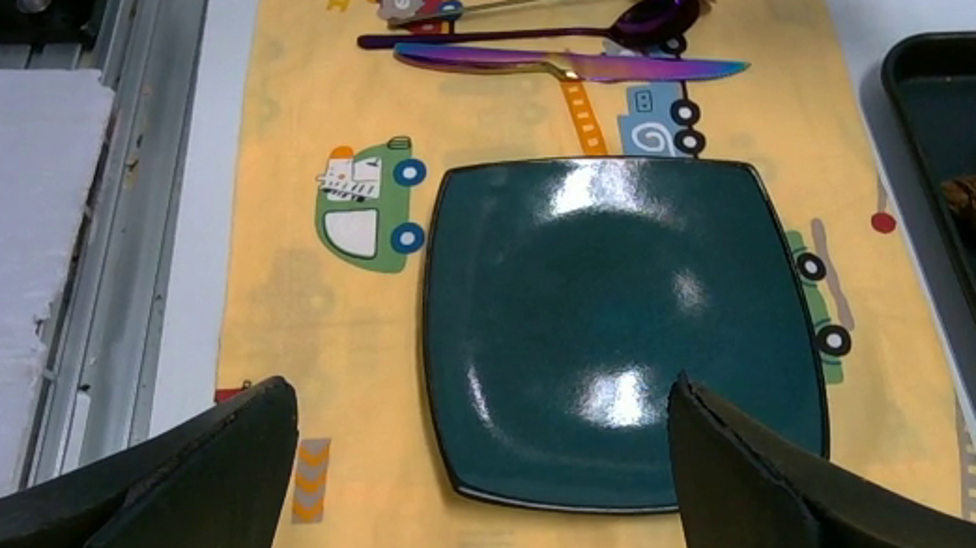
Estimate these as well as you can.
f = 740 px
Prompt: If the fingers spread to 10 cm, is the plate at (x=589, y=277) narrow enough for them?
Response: no

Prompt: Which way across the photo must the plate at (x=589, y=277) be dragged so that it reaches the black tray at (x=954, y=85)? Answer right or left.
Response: right

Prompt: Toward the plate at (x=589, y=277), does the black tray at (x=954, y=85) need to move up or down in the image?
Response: down

